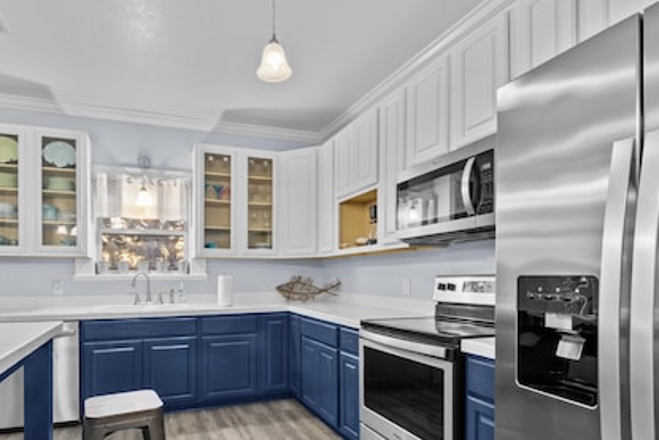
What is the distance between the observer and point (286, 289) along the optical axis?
4307mm

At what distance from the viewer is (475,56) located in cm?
240

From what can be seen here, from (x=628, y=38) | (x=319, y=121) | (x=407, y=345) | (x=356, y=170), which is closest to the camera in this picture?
(x=628, y=38)

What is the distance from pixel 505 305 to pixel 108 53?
292 cm

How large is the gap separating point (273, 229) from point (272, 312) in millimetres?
854

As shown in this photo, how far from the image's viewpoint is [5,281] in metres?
3.29

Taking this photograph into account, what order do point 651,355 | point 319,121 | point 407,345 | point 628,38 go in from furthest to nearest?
point 319,121 > point 407,345 > point 628,38 > point 651,355

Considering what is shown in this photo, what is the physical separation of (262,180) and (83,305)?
6.59 feet

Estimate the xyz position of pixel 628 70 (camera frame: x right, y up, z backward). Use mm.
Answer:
(716, 355, -1193)

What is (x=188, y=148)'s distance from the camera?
415cm

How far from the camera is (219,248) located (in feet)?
13.0

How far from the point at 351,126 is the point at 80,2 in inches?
80.1

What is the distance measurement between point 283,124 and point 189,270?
1.75 meters

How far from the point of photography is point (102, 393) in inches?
116

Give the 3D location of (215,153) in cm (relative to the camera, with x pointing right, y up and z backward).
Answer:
(-109, 61, -398)

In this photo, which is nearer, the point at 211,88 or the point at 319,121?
the point at 211,88

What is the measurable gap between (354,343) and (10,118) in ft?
11.2

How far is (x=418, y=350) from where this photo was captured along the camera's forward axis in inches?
79.3

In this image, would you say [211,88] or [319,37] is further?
[211,88]

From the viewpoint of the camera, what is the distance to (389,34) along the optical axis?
2923 mm

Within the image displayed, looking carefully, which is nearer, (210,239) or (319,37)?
(319,37)

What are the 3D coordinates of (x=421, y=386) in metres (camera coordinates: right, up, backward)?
(0.42, -0.79, -2.01)

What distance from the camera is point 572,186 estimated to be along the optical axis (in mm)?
1274
